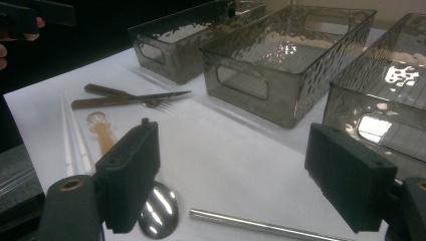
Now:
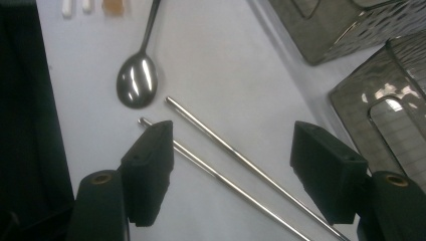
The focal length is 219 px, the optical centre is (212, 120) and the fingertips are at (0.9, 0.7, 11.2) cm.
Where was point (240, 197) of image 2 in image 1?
out of view
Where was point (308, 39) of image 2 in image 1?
[276, 112]
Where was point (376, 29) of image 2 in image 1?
[315, 84]
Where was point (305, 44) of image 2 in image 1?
[276, 117]
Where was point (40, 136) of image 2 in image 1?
out of view
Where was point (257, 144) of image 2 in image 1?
[294, 210]
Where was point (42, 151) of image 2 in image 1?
out of view
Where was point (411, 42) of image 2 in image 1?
[344, 79]
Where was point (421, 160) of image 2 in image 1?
out of view
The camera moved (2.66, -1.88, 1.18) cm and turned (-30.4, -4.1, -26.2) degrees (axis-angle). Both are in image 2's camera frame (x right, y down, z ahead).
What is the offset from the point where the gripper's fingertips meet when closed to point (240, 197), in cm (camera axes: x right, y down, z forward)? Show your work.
In image 1: out of view, so can't triangulate
Depth: about 18.0 cm
Right of the camera = (x - centre x) * depth / focal length = (240 - 212) * 18.0 / 219 = 2.3 cm
Down from the camera = (y - centre y) * depth / focal length = (197 - 120) * 18.0 / 219 = 6.3 cm
From the fingertips = (right, down, depth) - fingertips = (2.3, 6.3, 18.0) - (0.9, 0.7, 11.2) = (1.4, 5.6, 6.8) cm
Would closing now pinch that exact spot? no
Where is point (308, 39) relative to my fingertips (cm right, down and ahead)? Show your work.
In image 1: (276, 112)
Lens distortion: small
Without the rotation = (276, 112) rotated by (30.4, 4.1, 26.2) degrees = (329, 25)
Disparity in x = 329 - 308 = 21 px
Pixels from centre = 329 - 212 = 117 px
Depth = (focal length * move right - pixels from centre * move ahead) / disparity = (219 * 2.66 - 117 * 1.18) / 21 = (582.54 - 138.06) / 21 = 444.48 / 21 = 21.2 cm
Right of the camera = (x - centre x) * depth / focal length = (308 - 212) * 21.2 / 219 = 9.3 cm
Down from the camera = (y - centre y) * depth / focal length = (39 - 120) * 21.2 / 219 = -7.8 cm
From the fingertips = (right, down, depth) - fingertips = (9.3, -7.8, 21.2) - (0.9, 0.7, 11.2) = (8.4, -8.5, 10.0) cm
Would closing now pinch that exact spot? no
